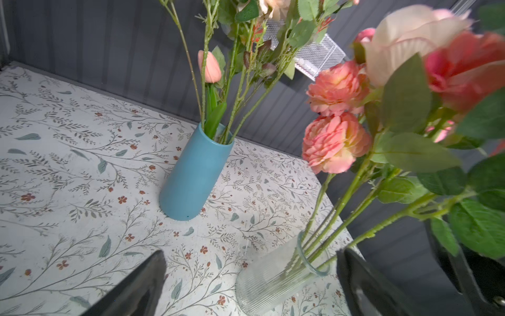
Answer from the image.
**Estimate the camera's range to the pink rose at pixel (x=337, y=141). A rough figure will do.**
0.19 metres

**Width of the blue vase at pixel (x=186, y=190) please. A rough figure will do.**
0.08 metres

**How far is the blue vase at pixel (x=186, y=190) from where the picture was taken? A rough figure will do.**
0.34 metres

